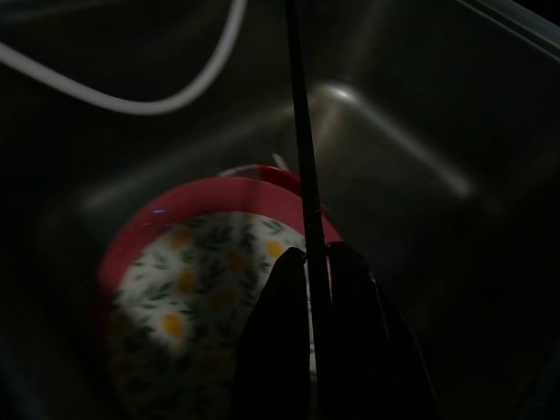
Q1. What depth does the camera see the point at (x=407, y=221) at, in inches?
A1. 16.8

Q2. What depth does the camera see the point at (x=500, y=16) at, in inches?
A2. 14.8

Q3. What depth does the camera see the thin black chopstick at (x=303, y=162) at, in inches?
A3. 4.8

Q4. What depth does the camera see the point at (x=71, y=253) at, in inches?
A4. 11.8

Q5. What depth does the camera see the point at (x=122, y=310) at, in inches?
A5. 10.0

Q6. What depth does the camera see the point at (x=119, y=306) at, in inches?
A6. 10.0

